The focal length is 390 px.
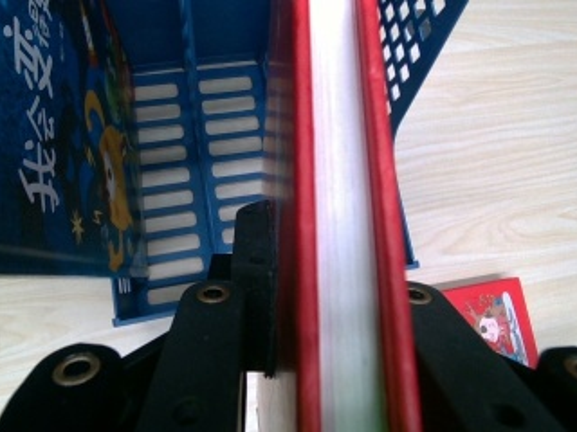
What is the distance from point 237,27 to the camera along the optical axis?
386 millimetres

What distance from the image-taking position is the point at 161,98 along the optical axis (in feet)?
1.35

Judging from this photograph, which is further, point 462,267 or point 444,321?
point 462,267

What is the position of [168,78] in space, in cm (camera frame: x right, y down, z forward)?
(-13.1, -15.0, 41.8)

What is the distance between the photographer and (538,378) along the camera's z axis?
0.06 metres

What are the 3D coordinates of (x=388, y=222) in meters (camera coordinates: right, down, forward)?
(0.015, 0.001, 0.061)

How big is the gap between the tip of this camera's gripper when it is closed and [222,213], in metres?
0.30

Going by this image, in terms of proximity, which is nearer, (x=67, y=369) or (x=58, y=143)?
(x=67, y=369)

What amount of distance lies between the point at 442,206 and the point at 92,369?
449mm

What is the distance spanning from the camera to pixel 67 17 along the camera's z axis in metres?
0.21

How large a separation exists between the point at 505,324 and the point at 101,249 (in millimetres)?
401

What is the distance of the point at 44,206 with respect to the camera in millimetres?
160

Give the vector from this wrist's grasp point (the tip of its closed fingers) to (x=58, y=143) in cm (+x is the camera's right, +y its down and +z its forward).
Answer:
(-11.2, -4.3, 6.8)

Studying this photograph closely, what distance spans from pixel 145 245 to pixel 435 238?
0.31 m

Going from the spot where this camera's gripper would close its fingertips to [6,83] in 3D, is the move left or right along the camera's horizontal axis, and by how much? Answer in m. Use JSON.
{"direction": "left", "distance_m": 0.107}

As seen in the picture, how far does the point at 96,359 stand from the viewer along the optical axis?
6.0 centimetres

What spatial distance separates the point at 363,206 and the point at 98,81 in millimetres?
262

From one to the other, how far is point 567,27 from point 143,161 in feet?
1.83

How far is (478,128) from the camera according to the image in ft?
1.58

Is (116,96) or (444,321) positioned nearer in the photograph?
(444,321)

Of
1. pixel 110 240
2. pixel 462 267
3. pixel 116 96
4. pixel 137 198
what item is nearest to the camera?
pixel 110 240

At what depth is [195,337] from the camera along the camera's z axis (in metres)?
0.06

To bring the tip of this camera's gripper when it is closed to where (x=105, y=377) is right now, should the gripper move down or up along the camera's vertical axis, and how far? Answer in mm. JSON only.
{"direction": "down", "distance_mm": 17}

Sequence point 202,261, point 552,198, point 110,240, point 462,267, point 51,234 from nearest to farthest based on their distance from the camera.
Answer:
point 51,234 < point 110,240 < point 202,261 < point 462,267 < point 552,198

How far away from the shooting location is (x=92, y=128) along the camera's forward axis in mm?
238

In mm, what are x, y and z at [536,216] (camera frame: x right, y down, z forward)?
(288, 1, 478)
